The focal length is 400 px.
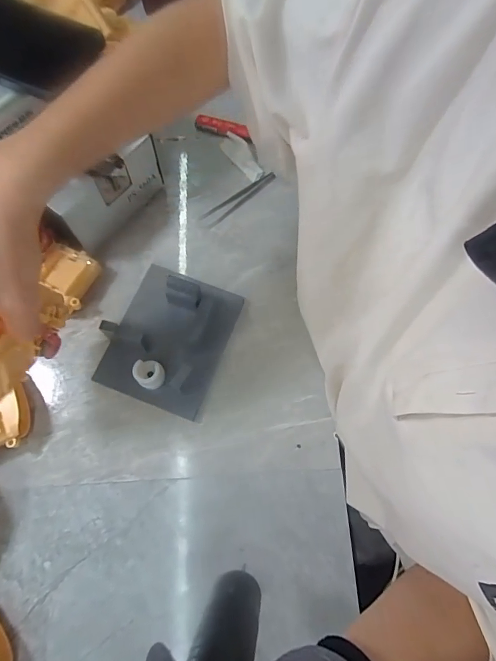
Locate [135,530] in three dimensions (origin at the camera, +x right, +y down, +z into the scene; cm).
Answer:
(-10.0, 17.9, 35.7)

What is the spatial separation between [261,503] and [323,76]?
33.9 cm

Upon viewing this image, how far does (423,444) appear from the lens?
8.63 inches

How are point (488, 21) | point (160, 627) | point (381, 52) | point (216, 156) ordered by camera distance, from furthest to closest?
point (216, 156)
point (160, 627)
point (381, 52)
point (488, 21)

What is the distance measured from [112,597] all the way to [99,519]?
6.4cm

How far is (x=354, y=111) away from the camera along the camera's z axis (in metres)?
0.24

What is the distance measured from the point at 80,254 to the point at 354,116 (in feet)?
0.97

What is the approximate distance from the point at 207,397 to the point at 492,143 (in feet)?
0.98

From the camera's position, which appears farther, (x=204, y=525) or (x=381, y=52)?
(x=204, y=525)

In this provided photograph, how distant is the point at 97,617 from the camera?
33.7 centimetres

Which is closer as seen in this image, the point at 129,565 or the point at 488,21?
the point at 488,21

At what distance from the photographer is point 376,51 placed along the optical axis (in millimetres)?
219

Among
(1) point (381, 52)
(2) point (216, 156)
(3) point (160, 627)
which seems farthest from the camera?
(2) point (216, 156)

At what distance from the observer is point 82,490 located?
0.37 meters

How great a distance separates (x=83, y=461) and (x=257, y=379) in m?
0.18

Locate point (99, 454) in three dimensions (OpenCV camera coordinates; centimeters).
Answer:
(-14.0, 11.7, 37.6)

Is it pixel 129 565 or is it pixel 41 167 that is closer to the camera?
pixel 41 167

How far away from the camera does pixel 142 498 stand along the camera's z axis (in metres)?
0.37

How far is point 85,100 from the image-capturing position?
23.1 cm

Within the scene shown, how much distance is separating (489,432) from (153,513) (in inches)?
11.43

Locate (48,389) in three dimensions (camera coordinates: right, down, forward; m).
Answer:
(-0.198, 0.058, 0.395)

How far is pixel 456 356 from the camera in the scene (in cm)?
20.2

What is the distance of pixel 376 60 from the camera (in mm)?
222
